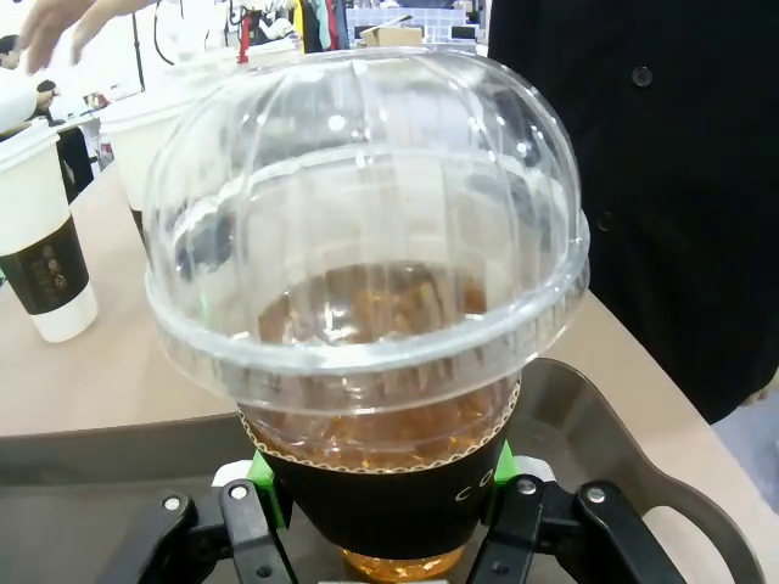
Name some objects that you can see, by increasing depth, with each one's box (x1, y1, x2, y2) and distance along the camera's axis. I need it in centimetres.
dark gray tray: [0, 359, 764, 584]; 17.6 cm
white paper cup: [101, 92, 186, 236]; 22.4 cm
white paper cup: [0, 123, 97, 343]; 25.3 cm
cardboard box: [360, 27, 422, 46]; 158.6 cm

